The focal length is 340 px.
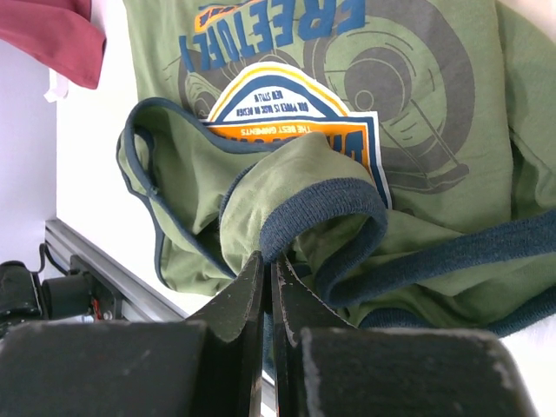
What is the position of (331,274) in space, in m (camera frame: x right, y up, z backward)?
(0.026, -0.031, -0.165)

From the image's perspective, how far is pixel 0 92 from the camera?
63.5 centimetres

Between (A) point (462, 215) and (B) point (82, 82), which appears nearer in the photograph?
(A) point (462, 215)

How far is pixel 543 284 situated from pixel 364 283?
0.077 metres

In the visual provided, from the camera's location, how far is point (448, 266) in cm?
15.0

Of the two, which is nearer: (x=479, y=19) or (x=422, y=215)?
(x=479, y=19)

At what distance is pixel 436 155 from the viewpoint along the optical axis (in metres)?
0.155

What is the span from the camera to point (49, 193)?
72.6 centimetres

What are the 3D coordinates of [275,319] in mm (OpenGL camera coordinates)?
(-1, -25, -79)

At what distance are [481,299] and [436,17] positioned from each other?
0.422ft

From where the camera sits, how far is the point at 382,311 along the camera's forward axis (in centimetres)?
17.0

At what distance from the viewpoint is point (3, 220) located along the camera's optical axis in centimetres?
68.4

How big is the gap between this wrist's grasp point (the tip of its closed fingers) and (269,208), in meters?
0.027

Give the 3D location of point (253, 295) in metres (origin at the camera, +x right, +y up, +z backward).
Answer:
(-0.007, -0.023, -0.093)

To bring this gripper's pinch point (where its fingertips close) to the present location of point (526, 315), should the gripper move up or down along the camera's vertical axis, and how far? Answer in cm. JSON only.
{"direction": "down", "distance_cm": 2.4}

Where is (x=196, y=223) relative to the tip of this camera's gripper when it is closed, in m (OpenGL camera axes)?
(-0.059, 0.011, -0.113)

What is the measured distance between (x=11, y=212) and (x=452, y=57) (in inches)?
32.68

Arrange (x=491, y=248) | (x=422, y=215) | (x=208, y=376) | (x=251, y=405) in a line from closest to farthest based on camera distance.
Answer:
(x=208, y=376) → (x=251, y=405) → (x=491, y=248) → (x=422, y=215)

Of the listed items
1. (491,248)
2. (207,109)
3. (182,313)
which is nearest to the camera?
(491,248)

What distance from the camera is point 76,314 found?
0.503 m

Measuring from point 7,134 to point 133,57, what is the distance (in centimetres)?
50.1

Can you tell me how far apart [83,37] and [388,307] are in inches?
20.54

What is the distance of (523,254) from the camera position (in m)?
0.127

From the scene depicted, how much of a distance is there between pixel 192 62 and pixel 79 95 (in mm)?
390

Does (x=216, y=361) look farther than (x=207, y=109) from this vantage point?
No

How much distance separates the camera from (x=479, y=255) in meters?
0.140

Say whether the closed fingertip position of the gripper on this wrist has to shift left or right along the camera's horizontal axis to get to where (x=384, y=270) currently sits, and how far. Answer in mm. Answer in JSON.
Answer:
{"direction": "right", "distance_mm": 58}
